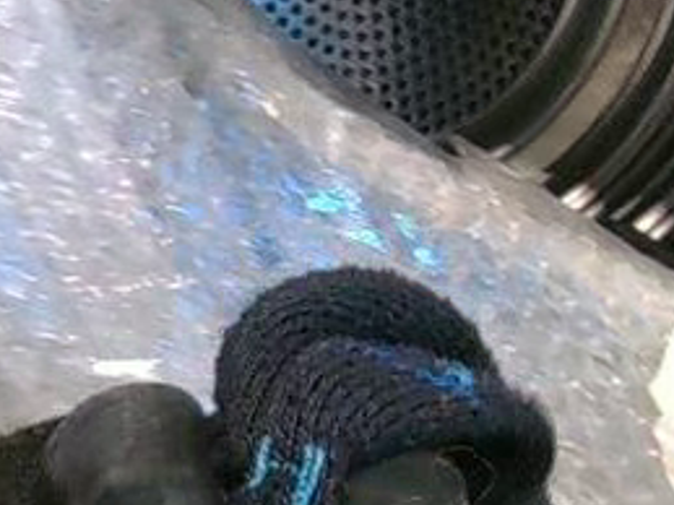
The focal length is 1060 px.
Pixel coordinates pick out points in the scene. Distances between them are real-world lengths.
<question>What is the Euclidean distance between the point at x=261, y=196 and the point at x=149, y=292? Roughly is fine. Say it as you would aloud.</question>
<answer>Three centimetres</answer>
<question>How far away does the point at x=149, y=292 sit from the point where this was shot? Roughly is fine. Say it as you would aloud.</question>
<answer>Twenty centimetres</answer>
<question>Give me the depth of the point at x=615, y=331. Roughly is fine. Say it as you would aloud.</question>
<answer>Twenty-four centimetres</answer>
